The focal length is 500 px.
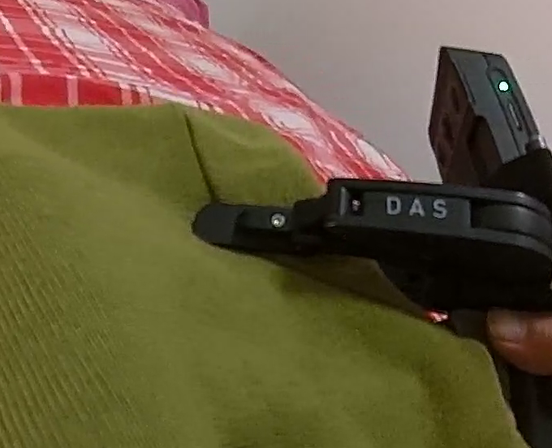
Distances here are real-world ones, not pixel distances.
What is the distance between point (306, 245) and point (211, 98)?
318mm

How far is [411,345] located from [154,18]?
30.13 inches

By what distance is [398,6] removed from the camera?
5.129ft

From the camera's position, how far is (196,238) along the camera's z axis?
0.597ft

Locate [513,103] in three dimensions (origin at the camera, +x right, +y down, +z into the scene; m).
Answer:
(0.102, -0.055, 0.189)

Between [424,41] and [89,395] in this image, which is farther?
[424,41]

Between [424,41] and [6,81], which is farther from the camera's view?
[424,41]

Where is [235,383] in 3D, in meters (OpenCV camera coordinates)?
(-0.010, 0.042, 0.125)

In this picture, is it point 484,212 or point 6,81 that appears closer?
point 484,212

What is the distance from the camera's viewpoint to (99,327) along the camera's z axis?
100 mm

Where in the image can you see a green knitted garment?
[105,308]

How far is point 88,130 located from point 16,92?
125mm

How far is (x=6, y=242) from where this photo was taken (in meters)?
0.11

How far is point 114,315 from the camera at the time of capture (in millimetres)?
104

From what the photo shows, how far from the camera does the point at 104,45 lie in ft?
1.62

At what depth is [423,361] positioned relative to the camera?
0.544 ft

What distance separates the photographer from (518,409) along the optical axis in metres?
0.17

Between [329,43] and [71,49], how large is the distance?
1483 millimetres
